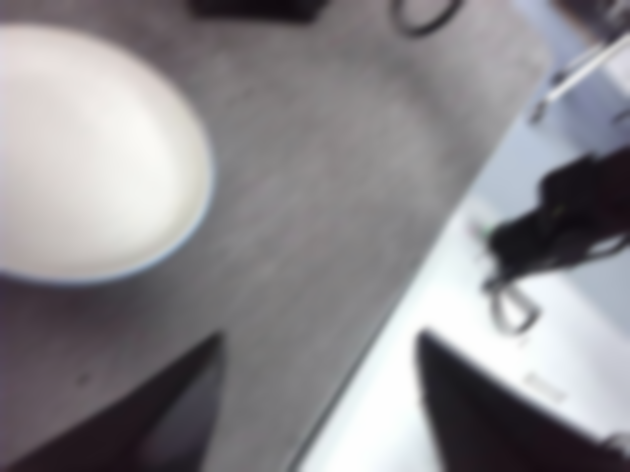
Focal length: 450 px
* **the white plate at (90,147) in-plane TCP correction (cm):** 17 left, 2 up
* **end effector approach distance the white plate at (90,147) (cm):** 22
